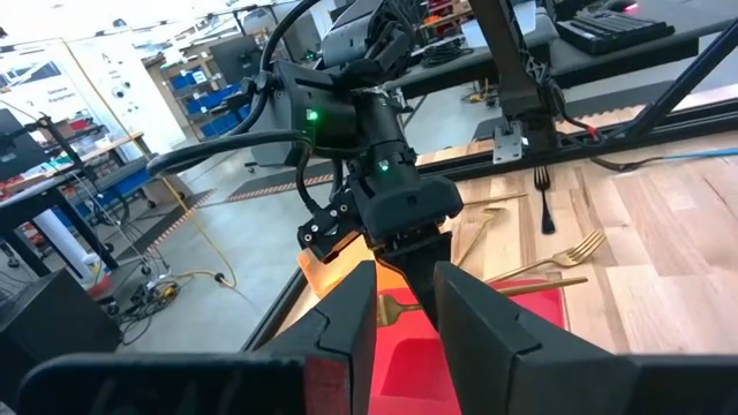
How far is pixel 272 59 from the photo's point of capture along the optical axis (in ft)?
0.912

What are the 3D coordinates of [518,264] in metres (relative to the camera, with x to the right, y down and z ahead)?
(0.180, 0.066, 0.461)

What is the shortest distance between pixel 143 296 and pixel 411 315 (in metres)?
3.012

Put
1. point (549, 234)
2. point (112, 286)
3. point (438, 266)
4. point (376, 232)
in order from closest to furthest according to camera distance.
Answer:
1. point (438, 266)
2. point (376, 232)
3. point (549, 234)
4. point (112, 286)

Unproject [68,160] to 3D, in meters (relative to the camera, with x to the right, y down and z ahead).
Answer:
(-2.354, -0.391, 2.863)

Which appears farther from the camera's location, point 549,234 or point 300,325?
point 549,234

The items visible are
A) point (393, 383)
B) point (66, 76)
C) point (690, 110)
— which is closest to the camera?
point (393, 383)

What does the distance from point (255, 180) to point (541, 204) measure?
4.346m

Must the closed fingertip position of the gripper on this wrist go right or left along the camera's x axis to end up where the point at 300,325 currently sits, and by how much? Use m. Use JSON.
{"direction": "left", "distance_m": 0.023}

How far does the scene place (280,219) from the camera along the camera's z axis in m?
3.207

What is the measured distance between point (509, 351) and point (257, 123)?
0.271m

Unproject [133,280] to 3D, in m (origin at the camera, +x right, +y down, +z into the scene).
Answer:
(-1.979, 0.575, 3.065)

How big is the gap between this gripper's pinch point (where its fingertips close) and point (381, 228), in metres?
0.123

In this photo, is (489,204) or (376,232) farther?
(489,204)

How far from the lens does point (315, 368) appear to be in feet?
0.119

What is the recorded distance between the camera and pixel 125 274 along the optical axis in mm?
3082

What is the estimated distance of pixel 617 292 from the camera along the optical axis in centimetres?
37.4

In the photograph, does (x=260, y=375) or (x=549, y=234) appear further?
(x=549, y=234)

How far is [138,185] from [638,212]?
16.625 feet

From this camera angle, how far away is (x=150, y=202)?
16.071ft

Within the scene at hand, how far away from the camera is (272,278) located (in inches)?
94.07

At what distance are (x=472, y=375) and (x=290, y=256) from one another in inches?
101.56

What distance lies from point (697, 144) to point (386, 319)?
55.2 centimetres

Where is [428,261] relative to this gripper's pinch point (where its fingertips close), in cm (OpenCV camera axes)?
(3.4, 2.0, 18.5)

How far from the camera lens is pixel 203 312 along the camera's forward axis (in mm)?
2327

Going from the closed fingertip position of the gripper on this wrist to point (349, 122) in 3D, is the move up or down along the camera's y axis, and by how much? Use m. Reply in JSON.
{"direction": "up", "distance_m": 0.088}

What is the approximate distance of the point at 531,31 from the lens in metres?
1.057
